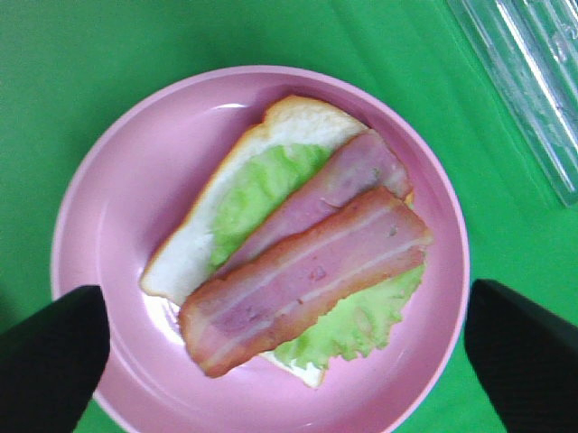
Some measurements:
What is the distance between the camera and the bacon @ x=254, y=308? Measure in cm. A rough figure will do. 22 cm, roughly.
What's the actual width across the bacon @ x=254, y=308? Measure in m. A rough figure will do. Around 0.04 m, I'd say.
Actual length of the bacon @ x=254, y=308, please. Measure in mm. I'd say 131 mm.
